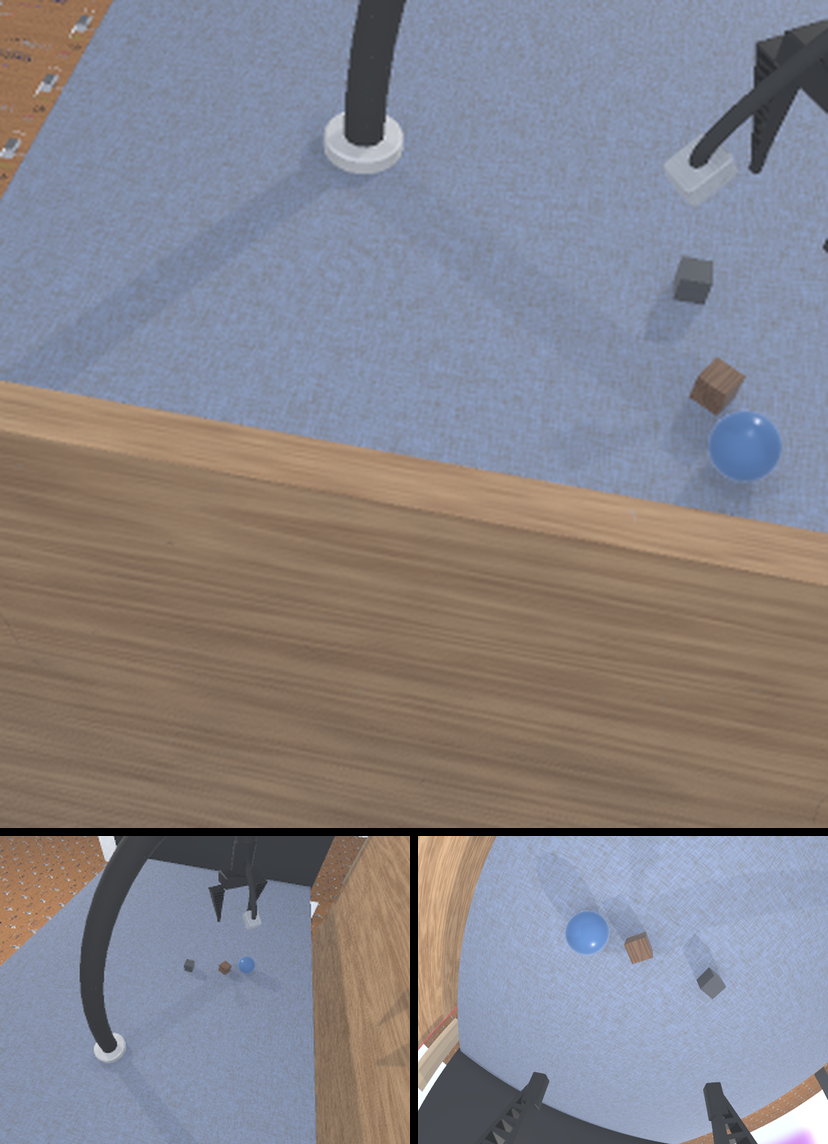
Q1. In three-dimensional space, how far apart are the block located at x=711, y=983 and the ball located at x=587, y=932? Tell me briefly.
A1. Roughly 20.8 centimeters in a straight line.

Q2. In three-dimensional space, how far apart are the surface at x=437, y=1012 and the cube located at x=638, y=948? Tell me briefly.
A2. Roughly 86.4 centimeters in a straight line.

Q3. In three-dimensional space, how far apart are the surface at x=606, y=1142 and the surface at x=513, y=969? Tell me briefly.
A3. Roughly 80.8 centimeters in a straight line.

Q4. In three-dimensional space, how far apart are the surface at x=541, y=1052 and the surface at x=580, y=924? Tell me briefly.
A4. Roughly 39.5 centimeters in a straight line.

Q5. In three-dimensional space, how far apart are the surface at x=491, y=938 and the surface at x=609, y=965? Tell me briefly.
A5. Roughly 25.9 centimeters in a straight line.

Q6. The ball located at x=587, y=932 — depth? Answer in a sentence.
A6. I'd say 25.6 centimeters.

